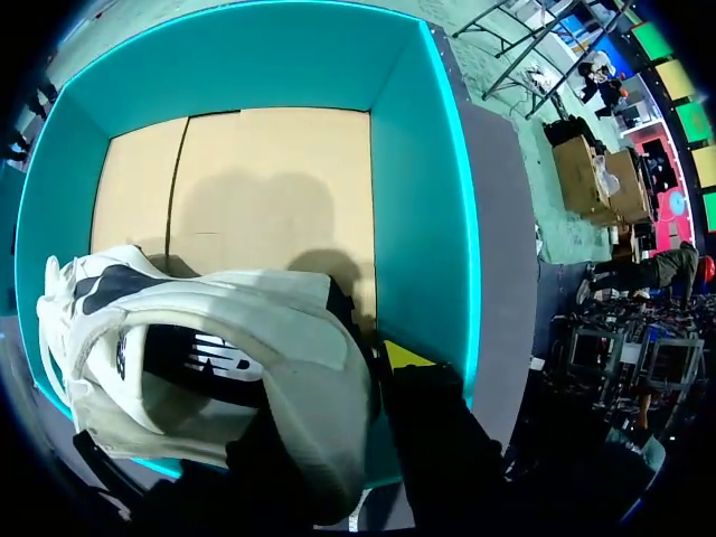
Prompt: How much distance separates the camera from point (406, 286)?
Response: 6.2in.

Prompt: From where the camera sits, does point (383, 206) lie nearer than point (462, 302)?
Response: No.

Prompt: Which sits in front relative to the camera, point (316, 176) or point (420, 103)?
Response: Point (420, 103).

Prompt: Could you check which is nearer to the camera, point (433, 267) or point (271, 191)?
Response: Point (433, 267).

